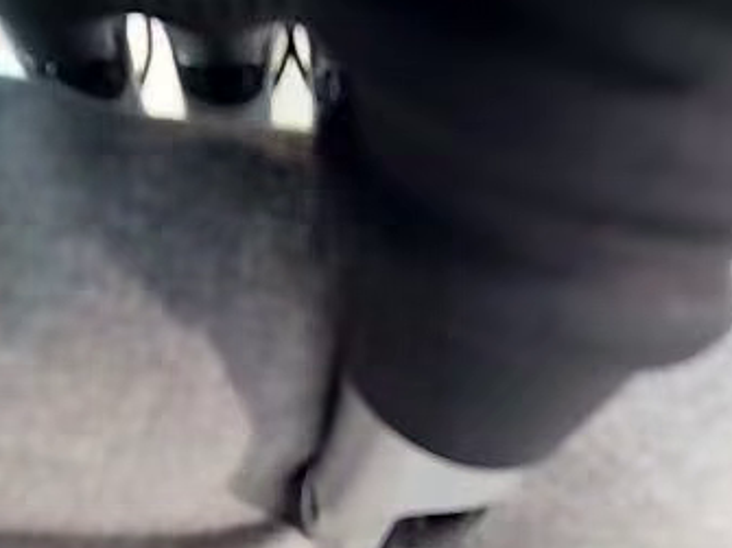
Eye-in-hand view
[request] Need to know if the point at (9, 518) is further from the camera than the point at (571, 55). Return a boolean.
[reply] True
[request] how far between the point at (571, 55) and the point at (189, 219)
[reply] 5.2 cm.
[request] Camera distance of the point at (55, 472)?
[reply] 9.2 cm.
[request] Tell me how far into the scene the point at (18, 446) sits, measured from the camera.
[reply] 9.1 cm.
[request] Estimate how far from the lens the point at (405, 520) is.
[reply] 8.6 cm.
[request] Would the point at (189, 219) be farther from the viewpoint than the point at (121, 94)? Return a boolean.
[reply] False
